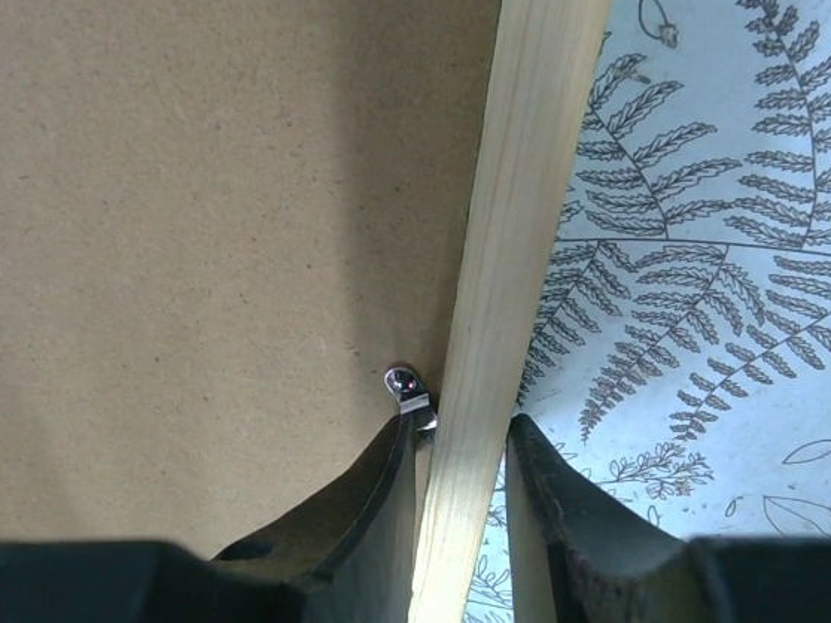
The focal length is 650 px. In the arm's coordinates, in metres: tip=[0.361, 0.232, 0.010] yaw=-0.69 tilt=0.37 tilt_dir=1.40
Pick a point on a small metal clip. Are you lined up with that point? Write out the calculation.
Small metal clip: pixel (410, 389)
Spot straight below the gripper: (461, 427)
Offset right in the picture ~ -0.011 m
Offset up in the picture ~ 0.010 m
Picture right, in the arm's axes = (cos(yaw), sin(yaw)) = (cos(-0.69), sin(-0.69)) = (0.771, -0.637)
Picture up, in the arm's axes = (-sin(yaw), cos(yaw)) = (0.637, 0.771)
Move = offset right * picture right + offset up * picture up = -0.011 * (0.771, -0.637) + 0.010 * (0.637, 0.771) = (-0.002, 0.015) m
Goal = tip + move = (0.361, 0.232) + (-0.002, 0.015) = (0.359, 0.247) m
Length of the move = sqrt((-0.002)**2 + 0.015**2) = 0.015 m
Lined up (within 0.02 m)? 0.015 < 0.02, so yes
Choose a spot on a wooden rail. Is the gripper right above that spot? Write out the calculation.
Wooden rail: pixel (527, 163)
Spot straight below the gripper: (461, 427)
Offset right in the picture ~ 0.013 m
Offset up in the picture ~ 0.063 m
Picture right, in the arm's axes = (cos(yaw), sin(yaw)) = (cos(-0.69), sin(-0.69)) = (0.771, -0.637)
Picture up, in the arm's axes = (-sin(yaw), cos(yaw)) = (0.637, 0.771)
Move = offset right * picture right + offset up * picture up = 0.013 * (0.771, -0.637) + 0.063 * (0.637, 0.771) = (0.050, 0.040) m
Goal = tip + move = (0.361, 0.232) + (0.050, 0.040) = (0.411, 0.272) m
Length of the move = sqrt(0.050**2 + 0.040**2) = 0.064 m
Lined up (within 0.02 m)? 0.064 >= 0.02, so no
